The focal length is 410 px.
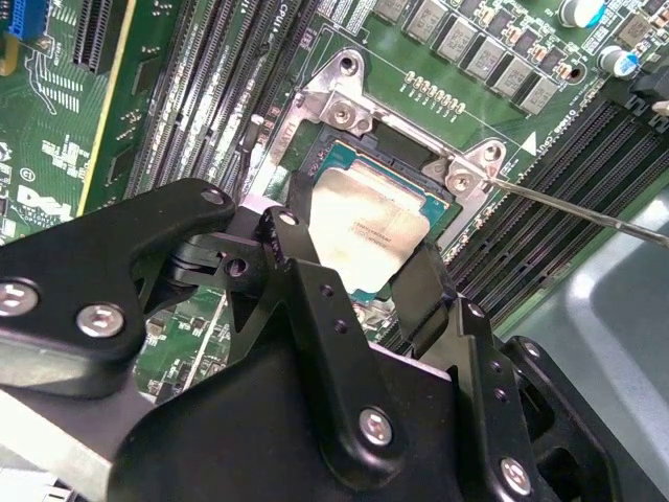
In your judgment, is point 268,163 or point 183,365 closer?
point 268,163

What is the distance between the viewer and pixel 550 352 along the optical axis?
164 millimetres

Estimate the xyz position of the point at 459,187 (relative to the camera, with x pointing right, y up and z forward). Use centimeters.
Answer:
(4.3, 2.1, 14.1)

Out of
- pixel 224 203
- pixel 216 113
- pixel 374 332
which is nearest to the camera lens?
pixel 224 203

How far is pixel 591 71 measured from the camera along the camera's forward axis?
0.126m

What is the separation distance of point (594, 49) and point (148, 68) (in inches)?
5.12

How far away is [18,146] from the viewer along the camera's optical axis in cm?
14.3

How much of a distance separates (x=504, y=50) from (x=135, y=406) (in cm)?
12.7

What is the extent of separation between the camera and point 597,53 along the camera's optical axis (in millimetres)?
123

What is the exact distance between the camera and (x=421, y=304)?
13.4cm

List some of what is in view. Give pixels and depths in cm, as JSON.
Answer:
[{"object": "green motherboard", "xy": [63, 126], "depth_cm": 13.8}, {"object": "thin metal lever", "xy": [585, 212], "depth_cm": 10.2}, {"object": "cpu", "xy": [371, 224], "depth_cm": 14.4}]

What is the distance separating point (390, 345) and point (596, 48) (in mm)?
136

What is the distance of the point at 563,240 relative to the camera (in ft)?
0.519

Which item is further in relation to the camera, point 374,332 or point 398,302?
point 374,332

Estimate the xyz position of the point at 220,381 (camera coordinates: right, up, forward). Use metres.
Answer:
(-0.018, -0.021, 0.065)

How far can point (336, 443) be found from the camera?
2.30 inches

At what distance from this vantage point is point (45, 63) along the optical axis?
128mm

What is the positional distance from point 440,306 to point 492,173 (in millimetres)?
53
